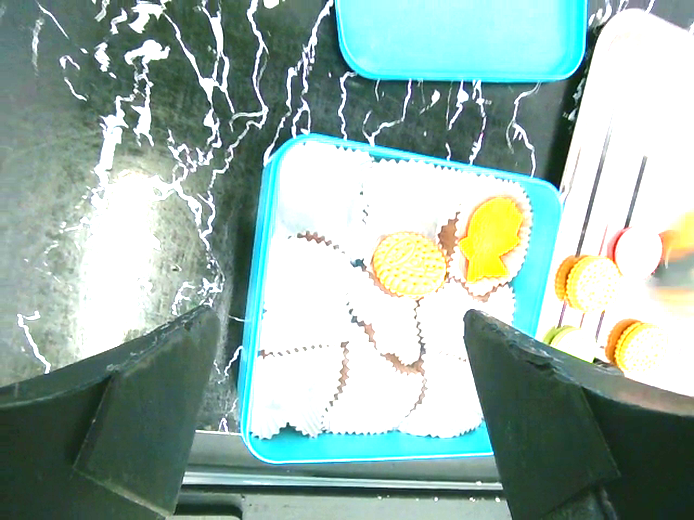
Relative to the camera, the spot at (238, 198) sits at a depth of 26.5 cm.
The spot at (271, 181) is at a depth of 21.7 cm.
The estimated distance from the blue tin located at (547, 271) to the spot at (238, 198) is 20.5 cm.
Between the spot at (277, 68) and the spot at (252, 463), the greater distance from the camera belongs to the spot at (252, 463).
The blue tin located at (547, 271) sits 27.5 cm from the camera.
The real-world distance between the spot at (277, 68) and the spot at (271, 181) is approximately 8.9 cm.
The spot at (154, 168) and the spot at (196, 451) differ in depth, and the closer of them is the spot at (154, 168).
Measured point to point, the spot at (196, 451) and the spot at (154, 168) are 19.7 cm apart.
